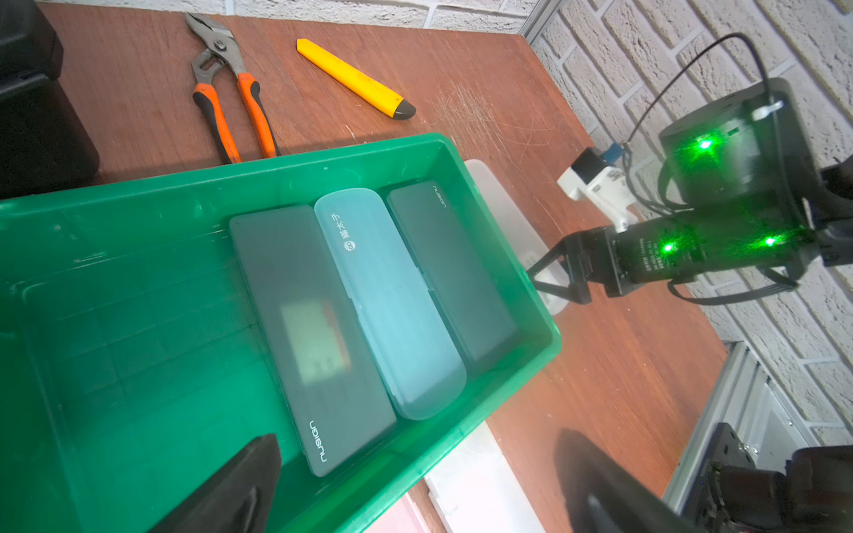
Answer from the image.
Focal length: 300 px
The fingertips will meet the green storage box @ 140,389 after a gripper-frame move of 18.9 centimetres left, 6.7 centimetres down and 8.4 centimetres forward.
